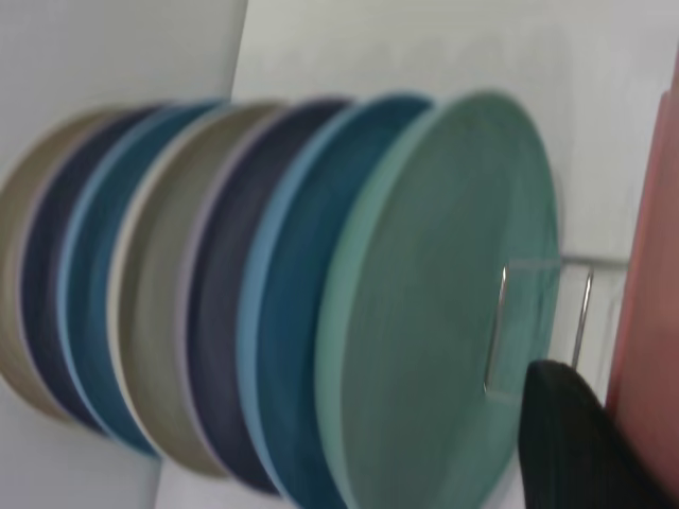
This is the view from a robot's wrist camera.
true distance pixel (638, 91) to pixel (585, 277) - 8 cm
direct distance pixel (490, 47)–pixel (605, 160) - 8 cm
sensor-to-pixel (490, 47) distance - 30 cm
depth at pixel (605, 160) - 27 cm
camera-nearest of pixel (638, 91) and pixel (316, 27) - Pixel (638, 91)
depth of pixel (543, 83) - 29 cm
depth at pixel (585, 277) - 27 cm
camera range to pixel (630, 102) - 26 cm
